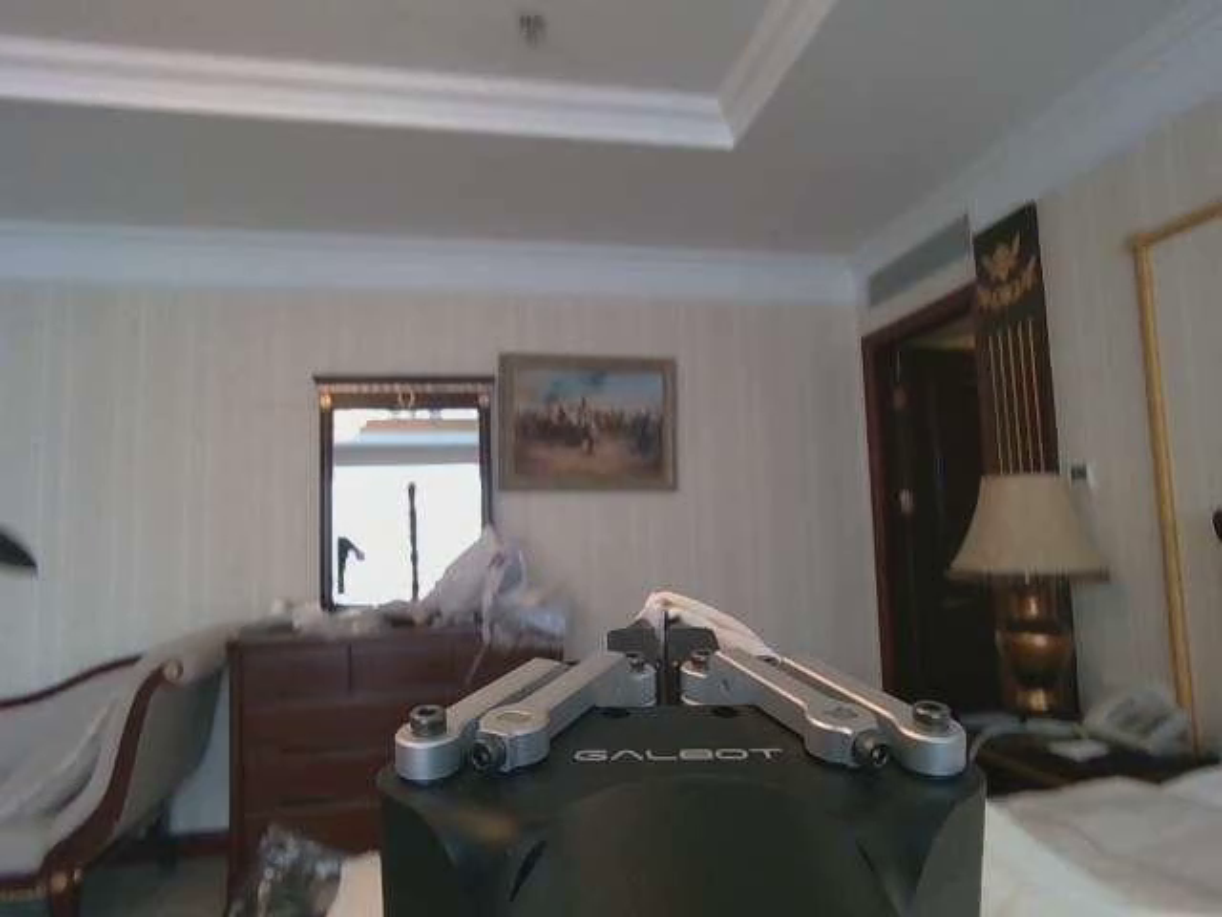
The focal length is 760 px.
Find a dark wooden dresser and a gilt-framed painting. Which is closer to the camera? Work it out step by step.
Dark wooden dresser: at (365, 717), depth: about 260.9 cm
Gilt-framed painting: at (587, 423), depth: about 335.8 cm
Comparison: 260.9 < 335.8
Answer: dark wooden dresser
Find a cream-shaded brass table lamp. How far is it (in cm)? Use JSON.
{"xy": [1030, 575], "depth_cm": 216.1}
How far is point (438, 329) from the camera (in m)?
3.271
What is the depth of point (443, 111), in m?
2.342
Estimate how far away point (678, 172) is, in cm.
274.4
